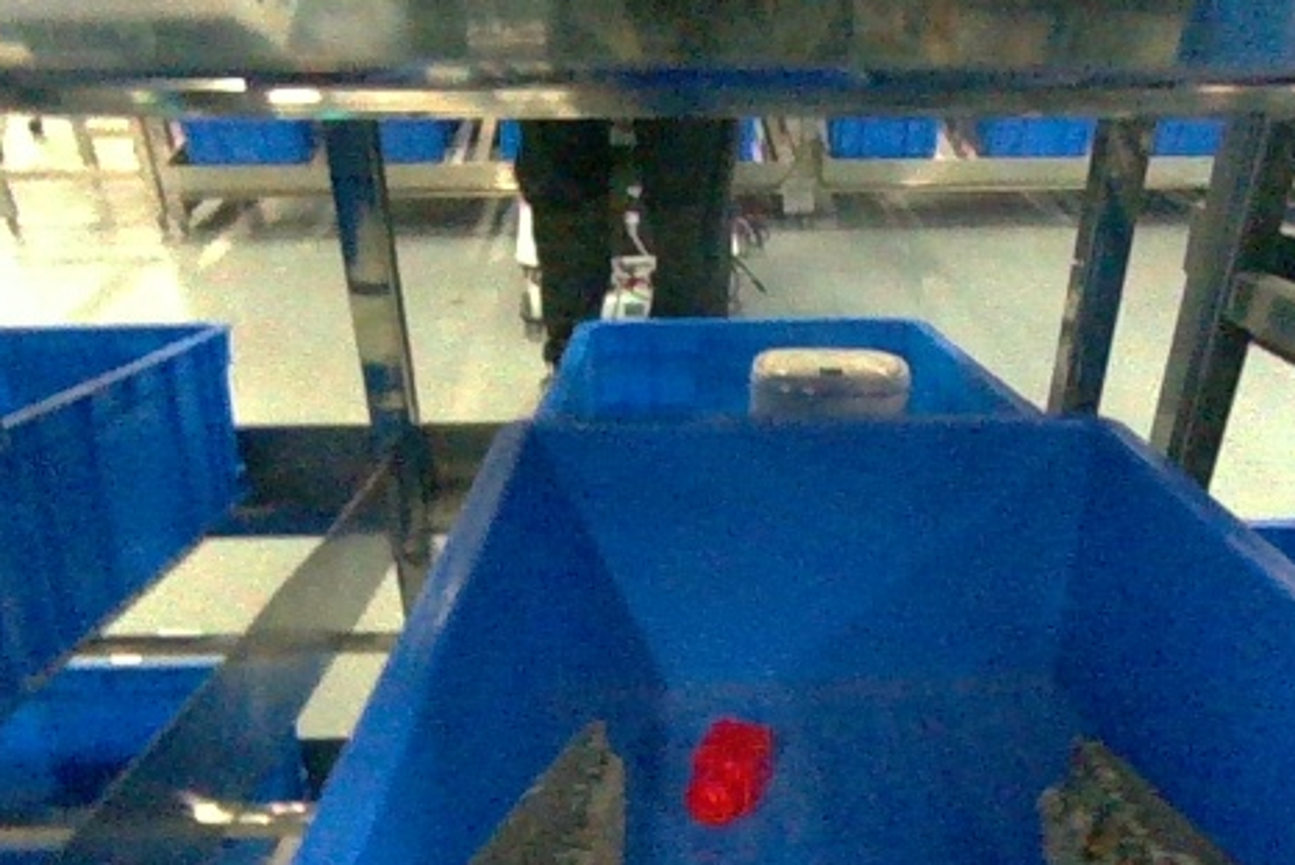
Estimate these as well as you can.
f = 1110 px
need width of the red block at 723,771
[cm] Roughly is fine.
4 cm
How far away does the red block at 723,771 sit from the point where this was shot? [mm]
572 mm
